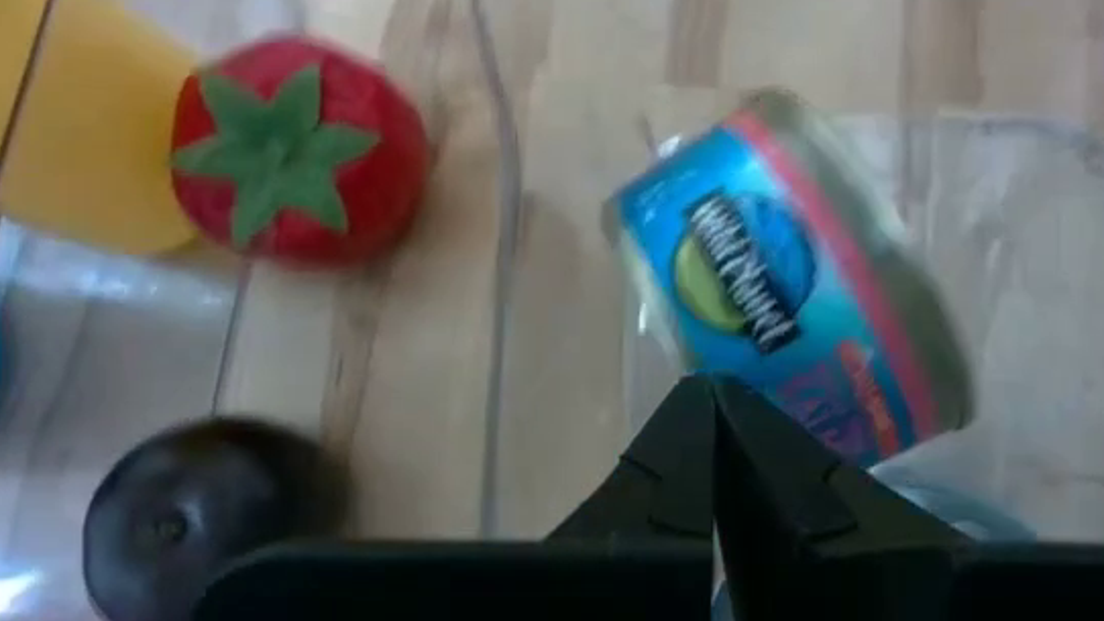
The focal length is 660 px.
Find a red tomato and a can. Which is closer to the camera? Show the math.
Red tomato: pixel (381, 176), depth ≈ 17.7 cm
Can: pixel (783, 288), depth ≈ 11.2 cm
Comparison: 11.2 < 17.7
Closer: can
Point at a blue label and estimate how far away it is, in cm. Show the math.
Position in the image: (775, 328)
Opposite edges: (695, 358), (838, 272)
Size in the image = √((838 − 695)² + (358 − 272)²) = 167 px
Real size ≈ 2.8 cm
Distance from the camera = focal length × real size ÷ size in the image = 660 × 2.8 ÷ 167 = 11.1 cm
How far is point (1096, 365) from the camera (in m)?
0.181
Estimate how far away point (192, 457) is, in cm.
15.9
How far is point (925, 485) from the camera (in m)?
0.179
